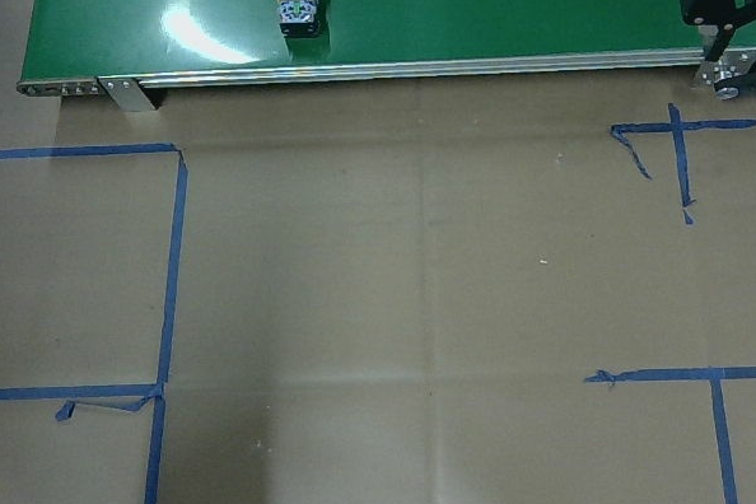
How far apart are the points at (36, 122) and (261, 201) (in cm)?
25.5
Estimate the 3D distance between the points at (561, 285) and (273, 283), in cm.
26.8
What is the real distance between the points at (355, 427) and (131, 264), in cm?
26.7
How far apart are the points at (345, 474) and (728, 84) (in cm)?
51.0
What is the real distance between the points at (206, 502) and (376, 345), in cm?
19.4
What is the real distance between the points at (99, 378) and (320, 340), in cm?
20.1
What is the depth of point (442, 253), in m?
0.833
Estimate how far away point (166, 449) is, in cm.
77.4
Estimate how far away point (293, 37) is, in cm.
86.2
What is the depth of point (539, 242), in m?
0.835
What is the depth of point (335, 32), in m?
0.863
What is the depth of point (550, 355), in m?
0.790
